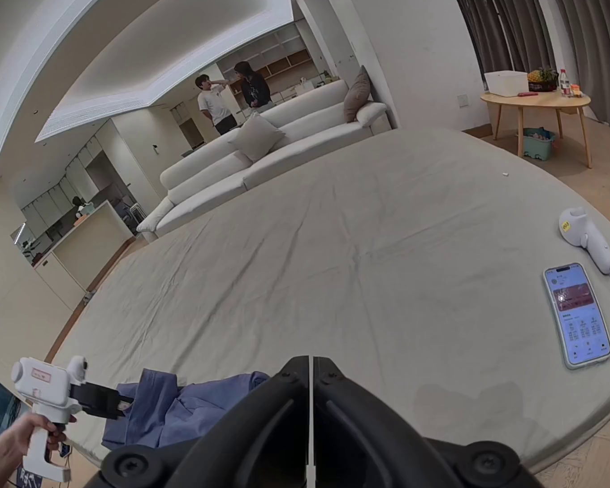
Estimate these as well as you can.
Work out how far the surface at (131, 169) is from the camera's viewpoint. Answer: approx. 4359 mm
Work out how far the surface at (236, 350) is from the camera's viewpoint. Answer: approx. 408 mm
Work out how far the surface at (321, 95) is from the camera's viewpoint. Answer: approx. 2229 mm
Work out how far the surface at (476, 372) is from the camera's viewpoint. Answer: approx. 224 mm
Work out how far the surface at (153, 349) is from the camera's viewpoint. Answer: approx. 502 mm
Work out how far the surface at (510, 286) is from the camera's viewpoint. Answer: approx. 275 mm
